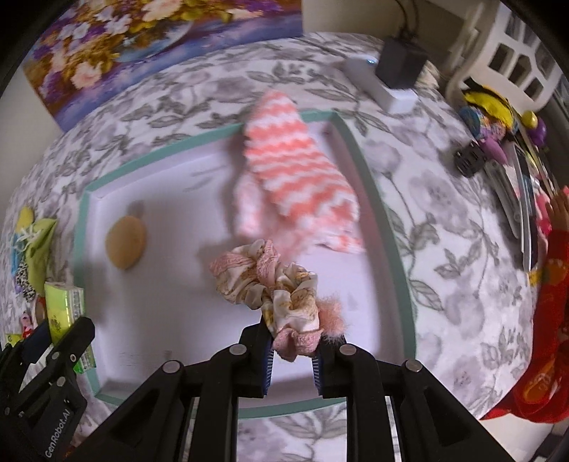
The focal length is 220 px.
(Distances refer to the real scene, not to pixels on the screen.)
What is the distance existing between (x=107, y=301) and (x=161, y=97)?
29.2 cm

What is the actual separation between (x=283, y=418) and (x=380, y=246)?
0.523 ft

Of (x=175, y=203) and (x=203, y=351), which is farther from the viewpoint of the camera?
(x=175, y=203)

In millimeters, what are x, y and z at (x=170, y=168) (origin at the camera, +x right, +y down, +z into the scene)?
(-122, -85, 192)

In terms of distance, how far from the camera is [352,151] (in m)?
0.170

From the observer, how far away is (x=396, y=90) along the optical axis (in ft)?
0.619

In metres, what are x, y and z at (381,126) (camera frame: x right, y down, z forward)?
(0.106, -0.142, 0.205)

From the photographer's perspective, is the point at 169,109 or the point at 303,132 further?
the point at 169,109

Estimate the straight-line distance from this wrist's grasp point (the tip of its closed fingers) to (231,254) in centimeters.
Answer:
5.0

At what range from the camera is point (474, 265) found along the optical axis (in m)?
0.165

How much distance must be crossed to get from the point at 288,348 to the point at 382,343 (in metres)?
0.104

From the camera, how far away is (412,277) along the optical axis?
0.542 ft

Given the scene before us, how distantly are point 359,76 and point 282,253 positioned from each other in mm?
265

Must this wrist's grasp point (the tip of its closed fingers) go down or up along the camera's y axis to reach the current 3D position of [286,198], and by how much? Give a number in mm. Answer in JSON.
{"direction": "up", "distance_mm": 69}

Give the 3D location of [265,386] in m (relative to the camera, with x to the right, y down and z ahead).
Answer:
(-0.008, 0.048, 0.066)

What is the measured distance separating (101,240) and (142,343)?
0.407 feet

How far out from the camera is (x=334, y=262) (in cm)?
16.7

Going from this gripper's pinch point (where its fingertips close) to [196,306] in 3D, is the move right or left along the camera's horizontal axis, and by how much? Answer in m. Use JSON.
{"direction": "left", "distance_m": 0.075}

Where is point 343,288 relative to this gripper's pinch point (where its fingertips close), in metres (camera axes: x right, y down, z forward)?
(0.041, -0.007, 0.033)

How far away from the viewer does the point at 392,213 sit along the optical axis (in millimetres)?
179

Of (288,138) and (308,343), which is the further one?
(288,138)

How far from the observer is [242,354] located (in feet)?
0.243

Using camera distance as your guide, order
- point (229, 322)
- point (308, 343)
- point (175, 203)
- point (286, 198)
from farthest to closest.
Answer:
point (175, 203) → point (229, 322) → point (286, 198) → point (308, 343)

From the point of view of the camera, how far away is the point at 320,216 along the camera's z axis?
0.129 meters

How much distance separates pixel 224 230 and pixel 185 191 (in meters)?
0.061

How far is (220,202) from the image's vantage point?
0.595ft

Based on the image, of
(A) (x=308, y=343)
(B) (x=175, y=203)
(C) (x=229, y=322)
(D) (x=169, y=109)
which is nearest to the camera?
(A) (x=308, y=343)
